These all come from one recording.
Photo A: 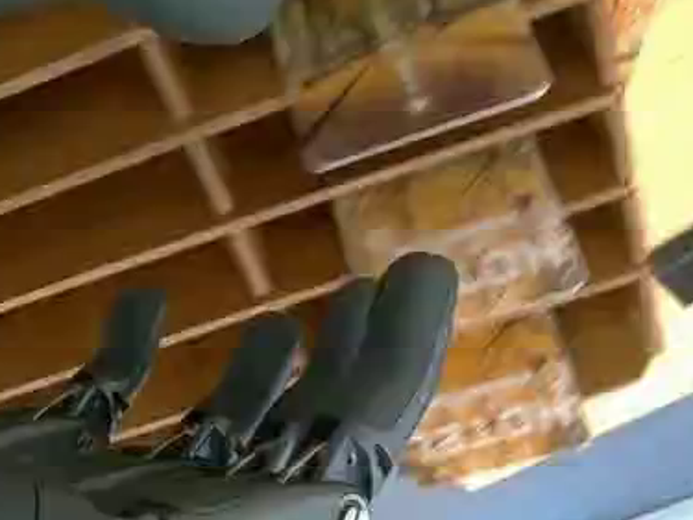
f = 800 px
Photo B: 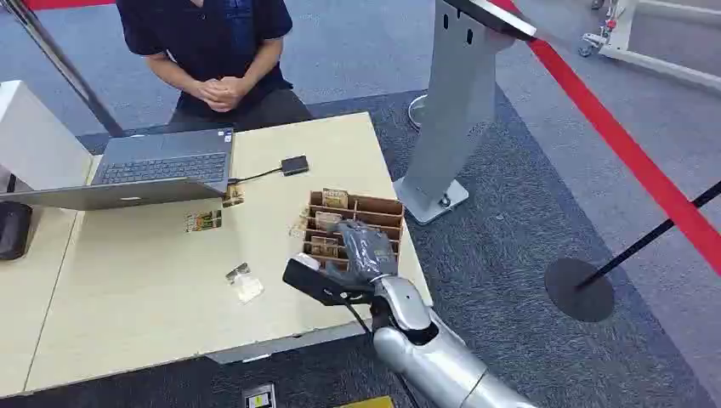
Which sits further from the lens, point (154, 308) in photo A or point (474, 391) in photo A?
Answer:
point (474, 391) in photo A
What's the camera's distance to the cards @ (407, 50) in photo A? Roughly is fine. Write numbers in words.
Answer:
eighteen centimetres
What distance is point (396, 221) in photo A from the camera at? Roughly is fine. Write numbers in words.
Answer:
twenty centimetres
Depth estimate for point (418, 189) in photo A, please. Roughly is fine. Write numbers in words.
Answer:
twenty centimetres
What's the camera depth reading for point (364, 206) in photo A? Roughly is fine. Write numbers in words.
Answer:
twenty centimetres
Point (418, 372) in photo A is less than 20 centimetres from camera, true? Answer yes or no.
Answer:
yes
